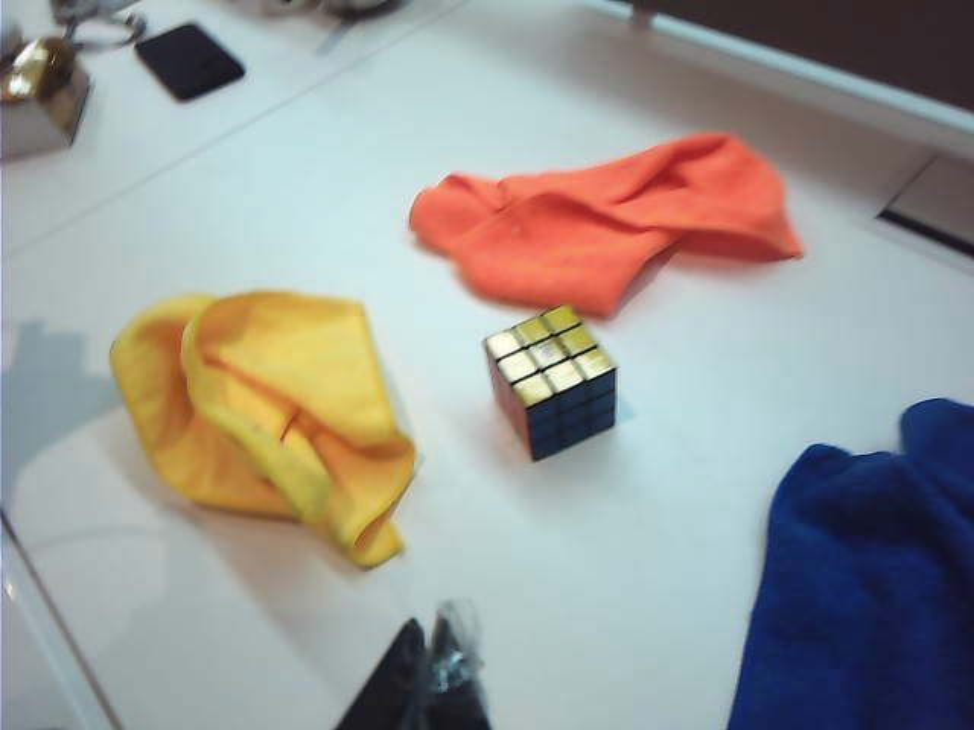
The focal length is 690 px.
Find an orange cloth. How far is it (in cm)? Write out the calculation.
Pixel: (545, 239)
Edge pixels: (450, 257), (782, 203)
Size in pixels = √((782 - 450)² + (257 - 203)²) = 336 px
True size ≈ 23.6 cm
Distance = focal length × true size / size in pixels = 690 × 23.6 / 336 = 48.5 cm
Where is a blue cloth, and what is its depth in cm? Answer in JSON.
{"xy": [860, 639], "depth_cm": 32.0}
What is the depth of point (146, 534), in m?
0.414
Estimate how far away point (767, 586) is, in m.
0.343
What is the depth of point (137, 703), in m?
0.353
